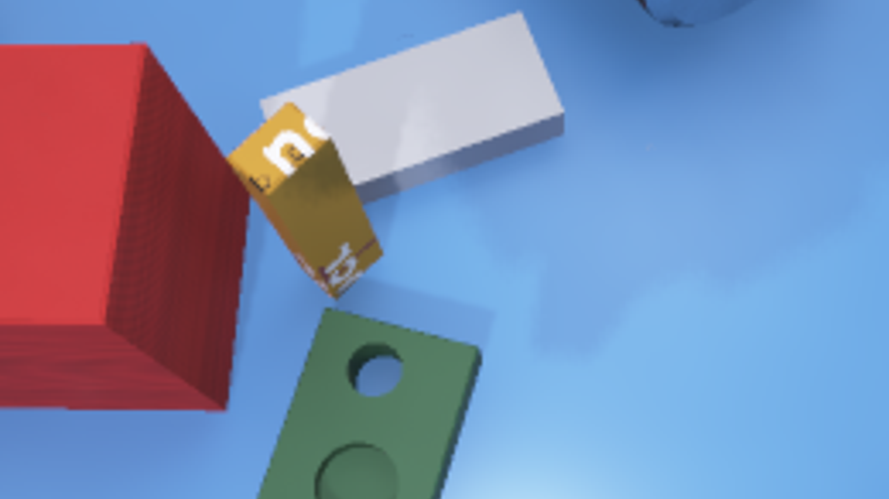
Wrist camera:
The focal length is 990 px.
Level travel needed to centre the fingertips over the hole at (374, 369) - 0.084 m
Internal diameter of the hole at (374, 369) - 0.014 m
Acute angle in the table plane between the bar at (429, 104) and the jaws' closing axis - 21°
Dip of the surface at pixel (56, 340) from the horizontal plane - 89°
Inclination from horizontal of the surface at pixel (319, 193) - 90°
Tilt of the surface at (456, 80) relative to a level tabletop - 0°
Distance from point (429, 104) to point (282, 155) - 0.070 m
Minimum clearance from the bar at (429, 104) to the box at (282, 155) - 0.005 m
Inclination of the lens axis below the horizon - 67°
